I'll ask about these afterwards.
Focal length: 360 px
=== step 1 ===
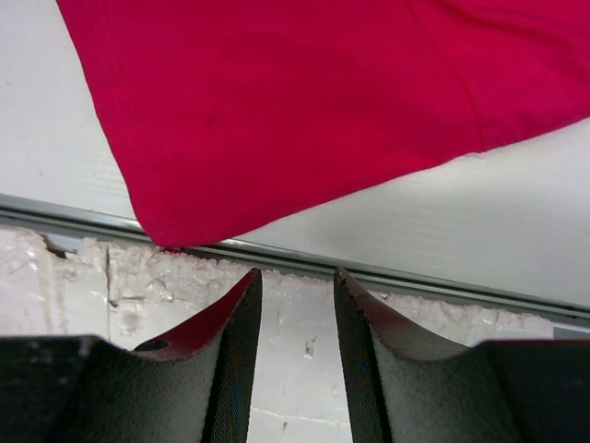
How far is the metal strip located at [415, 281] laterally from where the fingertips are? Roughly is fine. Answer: right by 6 cm
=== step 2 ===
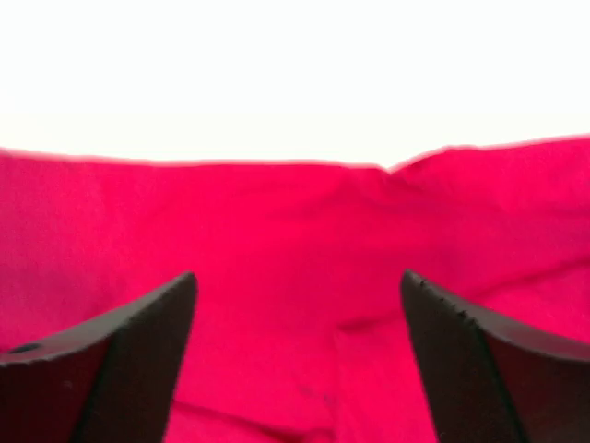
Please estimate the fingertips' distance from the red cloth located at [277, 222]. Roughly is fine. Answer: 14 cm
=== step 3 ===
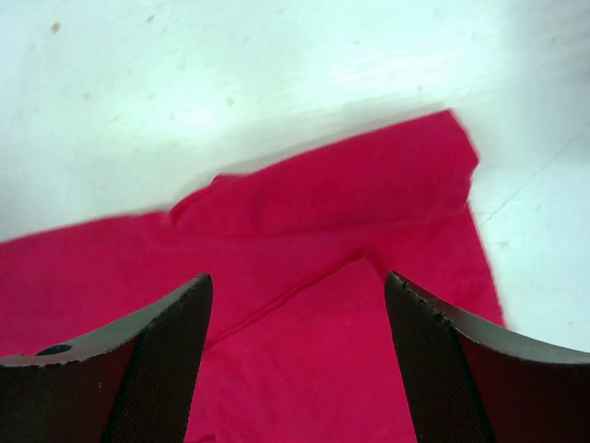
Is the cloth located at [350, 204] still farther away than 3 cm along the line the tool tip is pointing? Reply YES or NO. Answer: YES
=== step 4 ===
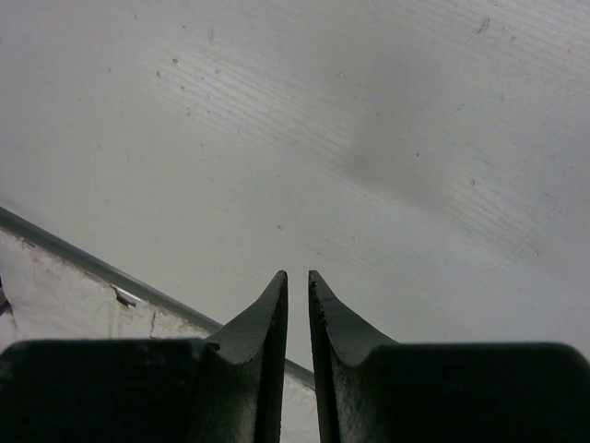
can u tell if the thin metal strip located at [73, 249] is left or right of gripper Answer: left
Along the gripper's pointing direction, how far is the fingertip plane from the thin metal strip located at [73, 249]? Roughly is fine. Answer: 10 cm
